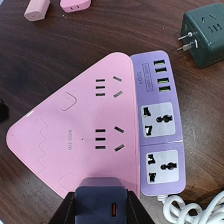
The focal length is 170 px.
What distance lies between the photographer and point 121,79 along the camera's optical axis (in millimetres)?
129

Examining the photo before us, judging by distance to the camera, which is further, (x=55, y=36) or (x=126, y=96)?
(x=55, y=36)

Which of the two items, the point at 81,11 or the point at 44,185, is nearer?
the point at 44,185

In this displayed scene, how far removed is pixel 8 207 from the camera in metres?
0.234

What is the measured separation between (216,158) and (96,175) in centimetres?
15.3

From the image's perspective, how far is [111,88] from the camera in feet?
0.421

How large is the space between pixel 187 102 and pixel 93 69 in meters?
0.125

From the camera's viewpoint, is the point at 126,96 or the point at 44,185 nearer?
the point at 126,96

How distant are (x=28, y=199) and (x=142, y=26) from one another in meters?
0.325

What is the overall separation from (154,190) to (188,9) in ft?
0.829

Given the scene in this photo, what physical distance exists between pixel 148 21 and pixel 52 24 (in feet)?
0.559

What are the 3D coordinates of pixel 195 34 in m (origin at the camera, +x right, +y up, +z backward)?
(0.093, 0.084, -0.156)

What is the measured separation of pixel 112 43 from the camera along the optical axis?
22.8 centimetres

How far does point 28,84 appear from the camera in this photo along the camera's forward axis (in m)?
0.255

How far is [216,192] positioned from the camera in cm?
16.7

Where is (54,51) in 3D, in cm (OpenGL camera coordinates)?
(-9.3, 9.9, -25.1)

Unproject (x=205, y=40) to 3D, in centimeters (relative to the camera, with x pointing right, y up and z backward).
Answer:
(9.7, 7.2, -14.5)

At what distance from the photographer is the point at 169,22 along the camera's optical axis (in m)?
0.212

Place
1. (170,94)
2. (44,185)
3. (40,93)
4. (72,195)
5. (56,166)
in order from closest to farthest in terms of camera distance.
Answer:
(72,195), (56,166), (170,94), (44,185), (40,93)

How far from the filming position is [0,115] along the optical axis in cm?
15.9

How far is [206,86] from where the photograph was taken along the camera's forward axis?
0.621 ft

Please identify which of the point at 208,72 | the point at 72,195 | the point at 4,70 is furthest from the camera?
the point at 4,70

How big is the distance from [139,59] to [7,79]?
24.5 centimetres
